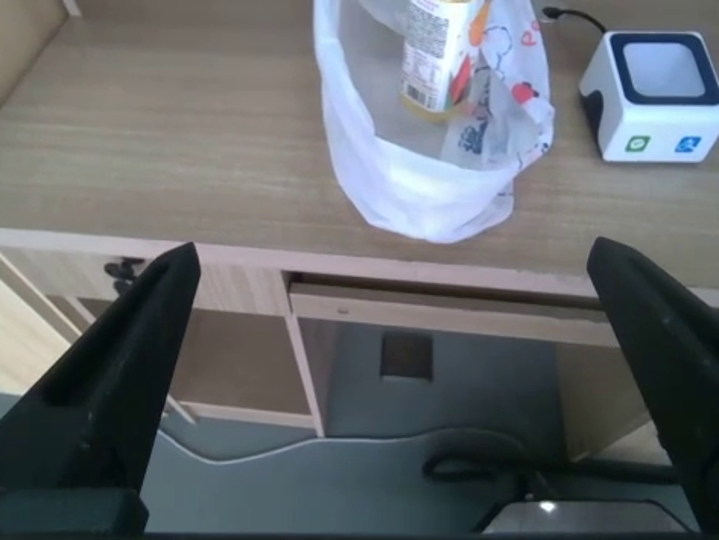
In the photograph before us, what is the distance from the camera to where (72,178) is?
0.462 metres

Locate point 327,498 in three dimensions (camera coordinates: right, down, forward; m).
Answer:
(-0.064, 0.452, 0.988)

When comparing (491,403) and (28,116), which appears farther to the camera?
(491,403)

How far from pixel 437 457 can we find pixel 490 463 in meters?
0.108

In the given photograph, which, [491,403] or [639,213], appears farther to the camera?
[491,403]

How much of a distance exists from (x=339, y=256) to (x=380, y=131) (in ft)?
0.502

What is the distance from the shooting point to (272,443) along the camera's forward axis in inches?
41.05

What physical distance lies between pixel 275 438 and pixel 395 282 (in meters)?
0.663

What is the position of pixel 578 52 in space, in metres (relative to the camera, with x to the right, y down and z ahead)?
(0.247, -0.246, 0.585)

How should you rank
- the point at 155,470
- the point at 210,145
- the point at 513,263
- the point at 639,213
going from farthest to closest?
the point at 155,470, the point at 210,145, the point at 639,213, the point at 513,263

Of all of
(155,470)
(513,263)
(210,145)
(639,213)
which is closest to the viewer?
(513,263)

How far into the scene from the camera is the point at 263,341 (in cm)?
101.6

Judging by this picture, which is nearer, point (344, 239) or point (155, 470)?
point (344, 239)

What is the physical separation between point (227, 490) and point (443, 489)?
430mm

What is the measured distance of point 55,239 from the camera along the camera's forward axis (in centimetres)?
43.4

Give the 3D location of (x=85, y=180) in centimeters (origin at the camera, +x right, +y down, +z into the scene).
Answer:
(-25.4, -8.3, 46.1)

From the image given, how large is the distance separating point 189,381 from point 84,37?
2.029ft

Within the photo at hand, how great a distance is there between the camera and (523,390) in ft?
3.658

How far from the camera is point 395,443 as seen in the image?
1049mm

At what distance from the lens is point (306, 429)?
1.060m

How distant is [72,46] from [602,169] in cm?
59.5

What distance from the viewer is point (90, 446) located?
2.96 inches

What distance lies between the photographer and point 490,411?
1.088m
